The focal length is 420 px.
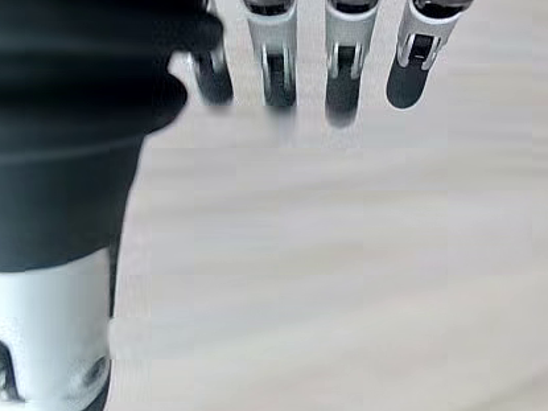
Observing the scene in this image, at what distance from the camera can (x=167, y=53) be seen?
0.056 m

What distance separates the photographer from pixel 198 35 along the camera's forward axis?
0.059 meters

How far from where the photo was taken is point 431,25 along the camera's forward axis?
0.438 feet

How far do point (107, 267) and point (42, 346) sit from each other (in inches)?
0.56

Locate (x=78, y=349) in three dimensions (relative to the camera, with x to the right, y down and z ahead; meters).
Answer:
(-0.032, 0.023, 0.067)

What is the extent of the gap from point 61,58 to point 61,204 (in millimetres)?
18

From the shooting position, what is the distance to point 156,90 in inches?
2.27

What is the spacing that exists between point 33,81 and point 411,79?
16.9 centimetres

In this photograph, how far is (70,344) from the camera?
0.065 meters

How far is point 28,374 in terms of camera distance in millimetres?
62

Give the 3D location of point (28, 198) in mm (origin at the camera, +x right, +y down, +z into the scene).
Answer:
(-30, -1, 50)

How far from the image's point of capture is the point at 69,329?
2.52 inches

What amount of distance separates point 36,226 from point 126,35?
0.027m

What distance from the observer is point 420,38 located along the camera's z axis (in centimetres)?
14.5

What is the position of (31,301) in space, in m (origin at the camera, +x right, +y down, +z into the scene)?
(-0.034, 0.014, 0.058)

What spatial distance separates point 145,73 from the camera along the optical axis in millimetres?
55
